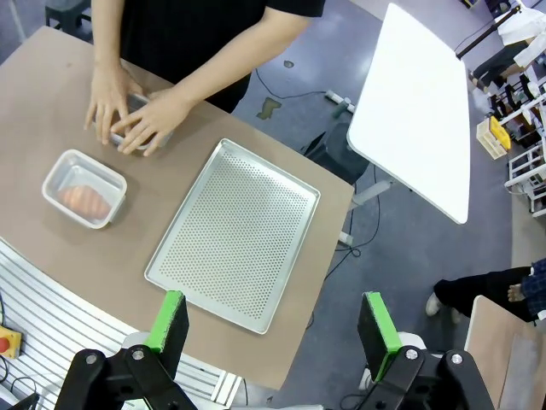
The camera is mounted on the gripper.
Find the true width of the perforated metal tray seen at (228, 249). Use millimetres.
Looks like 304 millimeters.

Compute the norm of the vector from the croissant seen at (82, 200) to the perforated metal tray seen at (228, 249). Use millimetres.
Estimated: 357 millimeters.

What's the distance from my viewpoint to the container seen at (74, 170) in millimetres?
The depth is 637 millimeters.

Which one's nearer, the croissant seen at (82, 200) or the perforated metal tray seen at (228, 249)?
I'd say the croissant.

